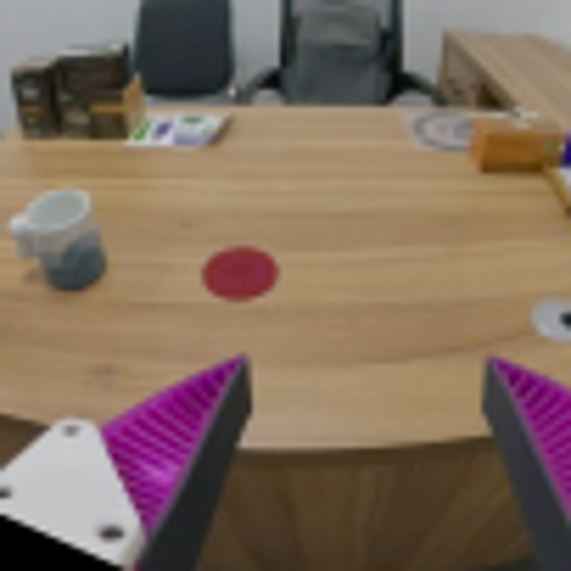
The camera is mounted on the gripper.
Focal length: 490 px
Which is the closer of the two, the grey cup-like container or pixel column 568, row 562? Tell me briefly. Looks like pixel column 568, row 562.
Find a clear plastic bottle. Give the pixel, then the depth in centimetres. There isn't a clear plastic bottle in this view.
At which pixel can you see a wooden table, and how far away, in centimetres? column 333, row 316, 54.0 centimeters
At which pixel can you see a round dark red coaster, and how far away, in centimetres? column 237, row 271, 59.7 centimeters
